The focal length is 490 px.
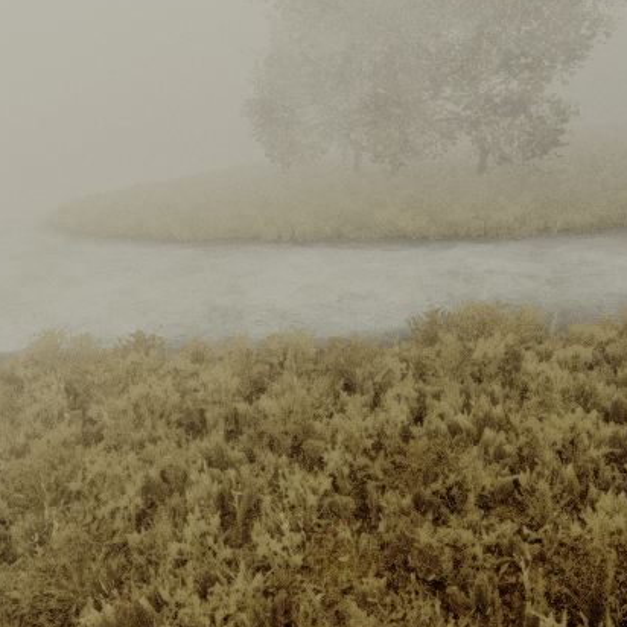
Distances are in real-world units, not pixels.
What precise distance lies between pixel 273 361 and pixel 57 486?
2.82 m

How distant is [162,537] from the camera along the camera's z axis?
3964 mm

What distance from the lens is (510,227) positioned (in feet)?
43.3

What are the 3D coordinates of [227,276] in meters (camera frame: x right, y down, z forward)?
(-2.17, -0.98, 12.15)

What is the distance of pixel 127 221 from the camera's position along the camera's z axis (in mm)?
17589

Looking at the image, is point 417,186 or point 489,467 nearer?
point 489,467

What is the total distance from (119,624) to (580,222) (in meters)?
13.1

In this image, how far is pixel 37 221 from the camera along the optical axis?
2331 cm

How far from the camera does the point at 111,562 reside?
12.9 feet

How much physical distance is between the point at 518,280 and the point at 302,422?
6552 millimetres

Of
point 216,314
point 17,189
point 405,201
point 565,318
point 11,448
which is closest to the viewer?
point 11,448

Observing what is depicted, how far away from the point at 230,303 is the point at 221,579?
23.0 ft

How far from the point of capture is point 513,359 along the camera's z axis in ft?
21.8

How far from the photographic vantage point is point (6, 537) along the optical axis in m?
4.49

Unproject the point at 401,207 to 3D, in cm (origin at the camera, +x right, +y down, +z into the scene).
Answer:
(300, -370, 1663)

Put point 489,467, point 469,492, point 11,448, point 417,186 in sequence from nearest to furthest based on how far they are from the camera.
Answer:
point 469,492, point 489,467, point 11,448, point 417,186

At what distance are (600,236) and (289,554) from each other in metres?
11.9

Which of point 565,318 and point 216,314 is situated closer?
point 565,318

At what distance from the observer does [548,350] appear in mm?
6424

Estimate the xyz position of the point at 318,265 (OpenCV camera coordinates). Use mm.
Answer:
(124, -1257, 12290)

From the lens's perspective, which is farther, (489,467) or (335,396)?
(335,396)

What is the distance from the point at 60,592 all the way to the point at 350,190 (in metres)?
19.0

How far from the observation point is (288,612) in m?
3.66
